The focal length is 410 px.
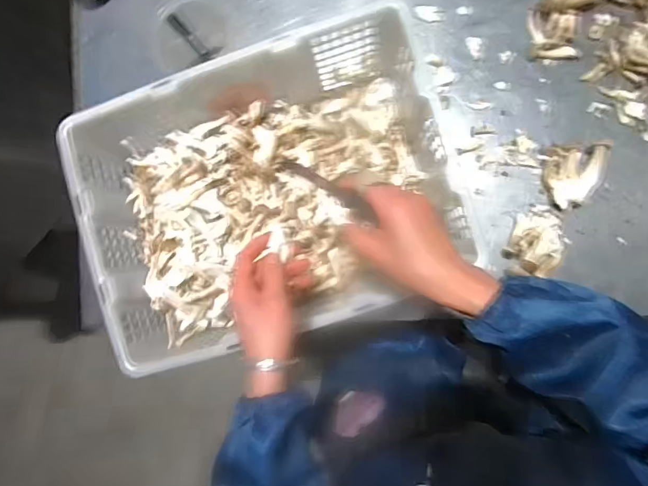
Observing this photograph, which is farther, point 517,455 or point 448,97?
point 448,97

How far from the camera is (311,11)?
0.697 metres

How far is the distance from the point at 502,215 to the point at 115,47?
73.4cm

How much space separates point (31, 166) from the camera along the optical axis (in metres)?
1.093

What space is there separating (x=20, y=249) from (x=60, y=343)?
2.204ft

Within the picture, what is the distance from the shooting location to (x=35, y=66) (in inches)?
42.25

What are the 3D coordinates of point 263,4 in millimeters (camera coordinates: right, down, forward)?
(-104, -410, 710)

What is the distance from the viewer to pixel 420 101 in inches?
25.01

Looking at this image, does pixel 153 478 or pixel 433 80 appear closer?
pixel 433 80

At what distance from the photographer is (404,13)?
65.9 cm

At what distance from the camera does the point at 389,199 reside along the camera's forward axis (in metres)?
0.351

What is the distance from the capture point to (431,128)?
64.2 centimetres

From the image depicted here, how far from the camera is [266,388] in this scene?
0.372 m

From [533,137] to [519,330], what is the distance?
1.391 feet

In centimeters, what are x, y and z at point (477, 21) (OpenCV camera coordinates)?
(24.4, -35.1, 65.0)

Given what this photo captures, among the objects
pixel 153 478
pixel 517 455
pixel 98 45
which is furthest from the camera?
pixel 153 478

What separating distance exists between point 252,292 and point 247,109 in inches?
13.63

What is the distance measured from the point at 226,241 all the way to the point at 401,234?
0.332 meters

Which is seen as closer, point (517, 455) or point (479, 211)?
point (517, 455)

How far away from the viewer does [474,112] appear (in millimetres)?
637

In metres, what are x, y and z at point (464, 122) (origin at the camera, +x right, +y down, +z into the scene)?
(0.219, -0.187, 0.639)

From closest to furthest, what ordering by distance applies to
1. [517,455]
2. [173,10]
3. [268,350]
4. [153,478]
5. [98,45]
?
1. [517,455]
2. [268,350]
3. [173,10]
4. [98,45]
5. [153,478]

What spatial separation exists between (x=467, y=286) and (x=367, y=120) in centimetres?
37.5
